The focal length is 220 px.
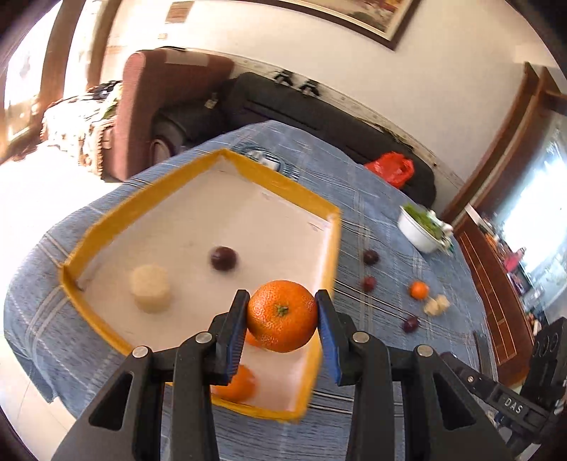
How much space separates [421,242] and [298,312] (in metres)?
0.449

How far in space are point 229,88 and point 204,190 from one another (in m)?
1.522

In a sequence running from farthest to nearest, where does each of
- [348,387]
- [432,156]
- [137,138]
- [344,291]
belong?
[432,156], [137,138], [344,291], [348,387]

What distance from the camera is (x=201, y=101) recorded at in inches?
51.47

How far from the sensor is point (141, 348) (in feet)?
0.210

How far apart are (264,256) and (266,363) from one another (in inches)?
5.11

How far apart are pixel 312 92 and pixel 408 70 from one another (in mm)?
837

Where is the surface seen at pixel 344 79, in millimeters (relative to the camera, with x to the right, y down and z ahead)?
(492, -1248, 1330)

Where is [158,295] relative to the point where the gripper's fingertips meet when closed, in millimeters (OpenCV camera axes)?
(-98, 10, 19)

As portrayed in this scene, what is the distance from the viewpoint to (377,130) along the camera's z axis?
1439 mm

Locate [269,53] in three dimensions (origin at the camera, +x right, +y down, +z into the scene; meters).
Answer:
(-0.109, -1.525, 1.310)

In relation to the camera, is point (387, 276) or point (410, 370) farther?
point (387, 276)

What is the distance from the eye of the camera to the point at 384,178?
109.8 cm

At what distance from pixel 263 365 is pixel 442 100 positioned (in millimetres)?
2088

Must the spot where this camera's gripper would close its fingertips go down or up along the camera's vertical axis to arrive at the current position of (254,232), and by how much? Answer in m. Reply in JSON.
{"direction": "up", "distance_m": 0.043}

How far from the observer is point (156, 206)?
0.777 feet

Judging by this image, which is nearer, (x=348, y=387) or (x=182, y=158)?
(x=348, y=387)

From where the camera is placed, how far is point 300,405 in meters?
0.124

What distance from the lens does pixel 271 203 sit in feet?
1.155

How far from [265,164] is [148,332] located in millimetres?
385

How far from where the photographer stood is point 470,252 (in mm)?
1024

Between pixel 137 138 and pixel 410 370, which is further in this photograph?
pixel 137 138

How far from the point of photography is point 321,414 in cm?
15.3

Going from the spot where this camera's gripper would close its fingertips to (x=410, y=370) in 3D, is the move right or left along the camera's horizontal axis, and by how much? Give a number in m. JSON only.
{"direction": "right", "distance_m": 0.047}

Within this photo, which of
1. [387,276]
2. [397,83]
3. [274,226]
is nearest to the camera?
[274,226]

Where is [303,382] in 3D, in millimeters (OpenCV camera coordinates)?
(17, 113, 145)

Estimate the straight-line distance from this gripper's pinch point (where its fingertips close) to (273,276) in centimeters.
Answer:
12.2
